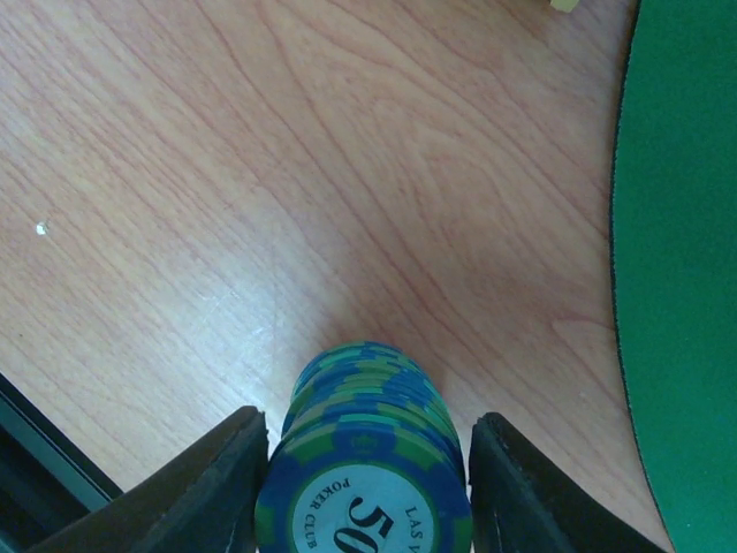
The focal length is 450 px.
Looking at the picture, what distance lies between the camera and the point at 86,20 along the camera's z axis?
0.373 ft

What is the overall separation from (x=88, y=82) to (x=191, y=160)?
0.110 feet

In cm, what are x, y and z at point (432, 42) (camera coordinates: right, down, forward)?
(1.5, -5.7, 11.0)

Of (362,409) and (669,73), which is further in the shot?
(669,73)

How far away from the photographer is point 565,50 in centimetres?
10.8

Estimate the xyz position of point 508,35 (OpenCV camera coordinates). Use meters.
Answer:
(0.034, -0.058, 0.108)

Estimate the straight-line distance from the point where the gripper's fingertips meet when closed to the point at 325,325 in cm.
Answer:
3.5

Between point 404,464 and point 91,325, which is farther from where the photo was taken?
point 91,325

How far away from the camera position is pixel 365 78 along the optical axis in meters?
0.112

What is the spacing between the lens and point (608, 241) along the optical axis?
0.374 ft

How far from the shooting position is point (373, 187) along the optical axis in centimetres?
11.5

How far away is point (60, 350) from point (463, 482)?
11.5 centimetres

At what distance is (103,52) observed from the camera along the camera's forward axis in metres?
0.114

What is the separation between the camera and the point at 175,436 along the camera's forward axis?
12.8 centimetres

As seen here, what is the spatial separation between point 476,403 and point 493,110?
0.076 meters

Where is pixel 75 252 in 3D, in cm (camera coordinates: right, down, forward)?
(-8.0, -0.6, 12.2)

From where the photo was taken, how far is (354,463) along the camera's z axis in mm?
75

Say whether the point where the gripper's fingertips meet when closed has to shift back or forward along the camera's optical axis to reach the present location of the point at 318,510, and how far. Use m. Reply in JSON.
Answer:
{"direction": "back", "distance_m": 0.019}

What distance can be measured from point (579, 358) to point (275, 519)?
85 mm

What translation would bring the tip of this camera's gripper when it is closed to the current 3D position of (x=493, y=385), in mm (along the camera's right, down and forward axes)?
(32, -4, 26)

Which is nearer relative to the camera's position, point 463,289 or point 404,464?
point 404,464

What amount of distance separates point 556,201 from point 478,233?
0.021 meters

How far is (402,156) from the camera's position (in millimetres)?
114

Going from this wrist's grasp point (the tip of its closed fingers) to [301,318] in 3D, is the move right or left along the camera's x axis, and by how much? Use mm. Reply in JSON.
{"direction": "left", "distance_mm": 19}

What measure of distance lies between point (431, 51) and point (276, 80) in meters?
0.039
